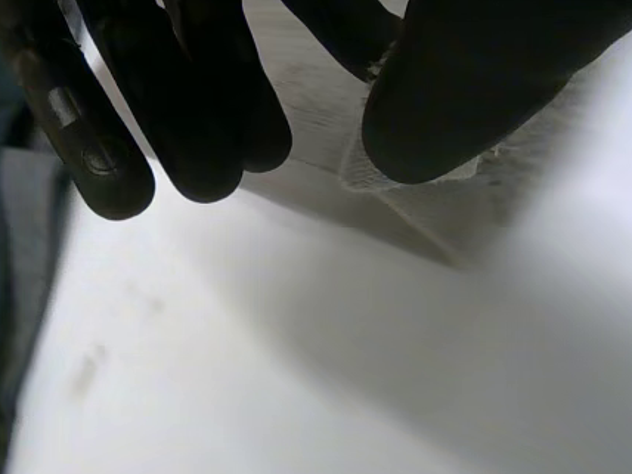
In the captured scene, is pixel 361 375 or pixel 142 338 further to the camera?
pixel 142 338

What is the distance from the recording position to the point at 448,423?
199 millimetres

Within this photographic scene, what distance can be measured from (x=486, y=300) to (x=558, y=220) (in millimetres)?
37

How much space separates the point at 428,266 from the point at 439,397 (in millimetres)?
46

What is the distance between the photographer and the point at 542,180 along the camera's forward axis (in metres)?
0.211

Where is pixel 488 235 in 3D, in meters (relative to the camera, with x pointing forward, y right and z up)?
(0.212, 0.061, 0.001)

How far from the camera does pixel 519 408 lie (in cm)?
19.2

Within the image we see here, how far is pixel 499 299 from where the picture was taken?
0.671 feet

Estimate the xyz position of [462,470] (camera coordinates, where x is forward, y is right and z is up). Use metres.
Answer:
(0.193, 0.047, -0.075)

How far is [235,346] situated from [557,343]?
0.394 ft

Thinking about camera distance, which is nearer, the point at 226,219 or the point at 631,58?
the point at 631,58

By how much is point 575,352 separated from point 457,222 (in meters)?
0.058

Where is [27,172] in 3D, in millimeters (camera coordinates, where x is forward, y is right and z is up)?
(326, -169, 38)

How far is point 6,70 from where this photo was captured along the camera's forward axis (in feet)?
1.247

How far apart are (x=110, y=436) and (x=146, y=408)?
0.024 m

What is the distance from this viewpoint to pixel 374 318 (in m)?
0.219

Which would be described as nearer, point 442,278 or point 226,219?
point 442,278

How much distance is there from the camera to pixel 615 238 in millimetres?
198

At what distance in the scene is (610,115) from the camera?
0.688ft

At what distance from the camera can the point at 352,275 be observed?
0.228 metres

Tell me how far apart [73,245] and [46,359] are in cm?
6.3
